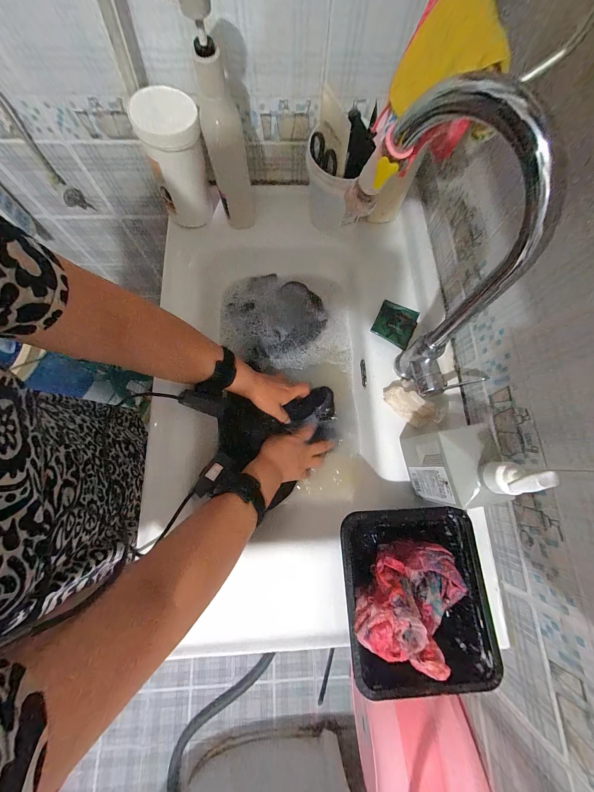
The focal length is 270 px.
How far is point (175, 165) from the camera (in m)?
0.410
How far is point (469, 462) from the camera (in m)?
0.287
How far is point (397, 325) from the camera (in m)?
0.466
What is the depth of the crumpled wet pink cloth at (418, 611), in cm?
32.0
